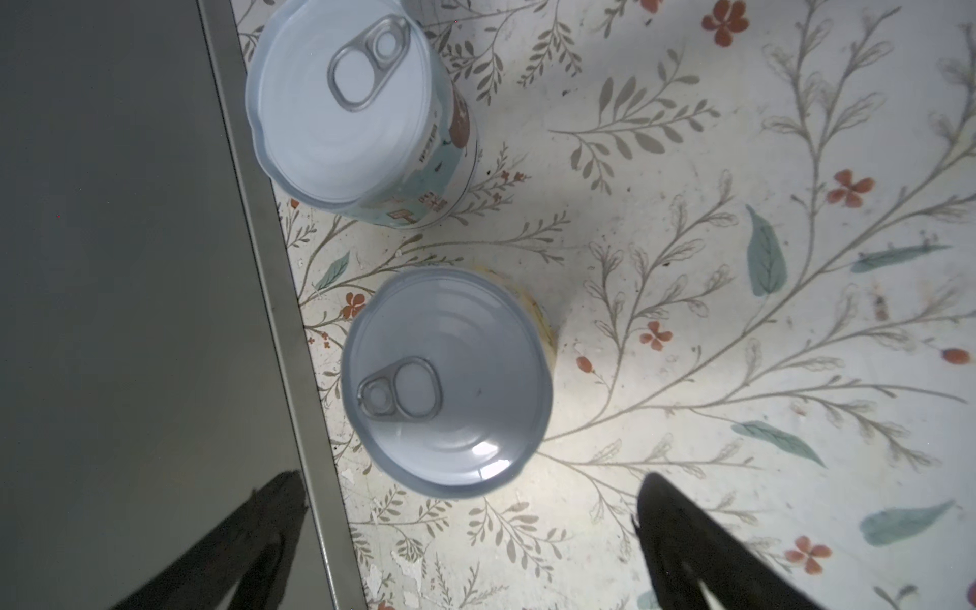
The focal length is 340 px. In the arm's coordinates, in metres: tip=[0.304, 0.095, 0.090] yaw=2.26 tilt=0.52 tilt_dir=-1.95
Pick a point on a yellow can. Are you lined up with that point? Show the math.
Yellow can: at (446, 380)
Spot straight below the gripper: (483, 457)
Error right in the picture ≈ -0.013 m
Error up in the picture ≈ 0.024 m
Picture right, in the arm's axes = (cos(yaw), sin(yaw)) = (cos(2.26), sin(2.26)) = (-0.636, 0.772)
Picture up, in the arm's axes = (-sin(yaw), cos(yaw)) = (-0.772, -0.636)
Move = error right · picture right + error up · picture up = -0.013 · (-0.636, 0.772) + 0.024 · (-0.772, -0.636) = (-0.010, -0.025) m
Goal = tip + move = (0.304, 0.095) + (-0.010, -0.025) = (0.294, 0.070) m
Distance to move = √((-0.010)² + (-0.025)²) = 0.027 m
Lined up (within 0.02 m)? 0.027 ≥ 0.02, so no
